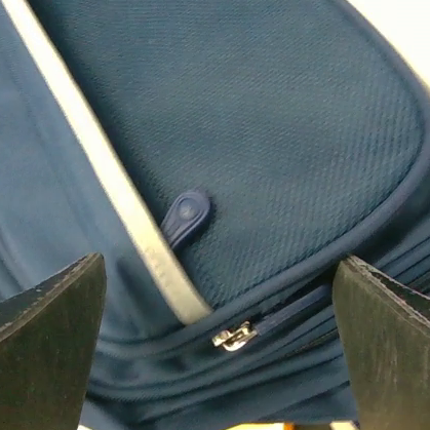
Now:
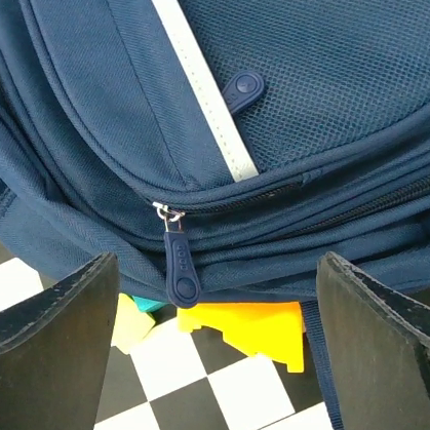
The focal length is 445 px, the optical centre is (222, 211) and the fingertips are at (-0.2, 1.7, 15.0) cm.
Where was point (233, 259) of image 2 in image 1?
[213, 398]
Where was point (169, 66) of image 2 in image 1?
[101, 203]
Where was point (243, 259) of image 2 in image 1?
[225, 395]
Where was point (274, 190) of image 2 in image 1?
[231, 328]
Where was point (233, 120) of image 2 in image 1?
[175, 254]
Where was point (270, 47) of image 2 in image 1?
[210, 155]
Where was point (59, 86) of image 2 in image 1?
[0, 242]
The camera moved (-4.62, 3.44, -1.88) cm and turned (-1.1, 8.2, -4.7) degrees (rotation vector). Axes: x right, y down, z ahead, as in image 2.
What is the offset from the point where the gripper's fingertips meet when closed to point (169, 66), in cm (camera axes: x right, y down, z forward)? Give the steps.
Match in image 1: (101, 203)
Lens distortion: small
With the camera's turn undone = (101, 203) rotated by (1.1, -8.2, 4.7) degrees = (31, 181)
Parallax in x = 31 - 169 = -138 px
Pixels from centre = 31 - 222 = -191 px
Depth = (focal length * move right - pixels from centre * move ahead) / parallax = (445 * (-4.62) - (-191) * (-1.88)) / (-138) = (-2055.9 - 359.08) / (-138) = -2414.98 / (-138) = 17.5 cm
Right of the camera = (x - centre x) * depth / focal length = (169 - 222) * 17.5 / 445 = -2.1 cm
Down from the camera = (y - centre y) * depth / focal length = (66 - 211) * 17.5 / 445 = -5.7 cm
Offset = (right, down, depth) - fingertips = (-2.1, -5.7, 17.5) - (-0.2, 1.7, 15.0) = (-1.9, -7.4, 2.5) cm
Is that point where the fingertips would close? no
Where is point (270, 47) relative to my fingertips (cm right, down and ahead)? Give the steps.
Match in image 1: (210, 155)
Lens distortion: small
With the camera's turn undone = (210, 155) rotated by (1.1, -8.2, 4.7) degrees = (151, 142)
Parallax in x = 151 - 270 = -119 px
Pixels from centre = 151 - 222 = -71 px
Depth = (focal length * move right - pixels from centre * move ahead) / parallax = (445 * (-4.62) - (-71) * (-1.88)) / (-119) = (-2055.9 - 133.48) / (-119) = -2189.38 / (-119) = 18.4 cm
Right of the camera = (x - centre x) * depth / focal length = (270 - 222) * 18.4 / 445 = 2.0 cm
Down from the camera = (y - centre y) * depth / focal length = (47 - 211) * 18.4 / 445 = -6.8 cm
Offset = (right, down, depth) - fingertips = (2.0, -6.8, 18.4) - (-0.2, 1.7, 15.0) = (2.2, -8.5, 3.4) cm
Is that point where the fingertips would close? no
